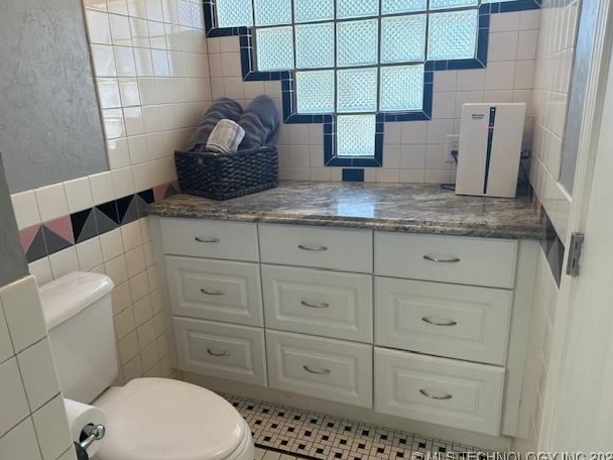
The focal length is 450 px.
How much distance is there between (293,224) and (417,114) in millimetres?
804

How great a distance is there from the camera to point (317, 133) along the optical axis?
214 cm

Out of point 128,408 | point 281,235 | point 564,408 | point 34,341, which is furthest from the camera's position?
point 281,235

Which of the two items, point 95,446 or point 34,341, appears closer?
point 34,341

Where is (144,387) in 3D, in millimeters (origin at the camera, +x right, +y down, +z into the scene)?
(-526, 512, 1447)

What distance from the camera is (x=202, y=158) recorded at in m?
1.83

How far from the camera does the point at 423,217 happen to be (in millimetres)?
1504

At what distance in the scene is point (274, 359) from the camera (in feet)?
6.02

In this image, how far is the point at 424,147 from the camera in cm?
199

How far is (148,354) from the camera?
1904mm

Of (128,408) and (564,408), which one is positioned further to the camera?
(128,408)

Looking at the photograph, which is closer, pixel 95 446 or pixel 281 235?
pixel 95 446

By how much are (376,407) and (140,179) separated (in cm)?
130

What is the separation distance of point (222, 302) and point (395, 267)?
74 centimetres

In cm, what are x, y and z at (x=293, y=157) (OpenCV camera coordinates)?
(-6, -36, 220)

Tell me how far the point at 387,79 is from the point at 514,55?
1.68ft

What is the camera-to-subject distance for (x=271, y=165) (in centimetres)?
201

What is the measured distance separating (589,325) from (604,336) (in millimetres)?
85

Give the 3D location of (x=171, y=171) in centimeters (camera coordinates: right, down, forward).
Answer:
(-60, -26, 198)

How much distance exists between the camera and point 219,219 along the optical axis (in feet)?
5.58

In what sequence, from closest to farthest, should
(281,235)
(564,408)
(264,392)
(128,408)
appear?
(564,408), (128,408), (281,235), (264,392)

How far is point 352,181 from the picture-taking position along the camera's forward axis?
2.13 metres

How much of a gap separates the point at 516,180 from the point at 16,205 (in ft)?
5.58
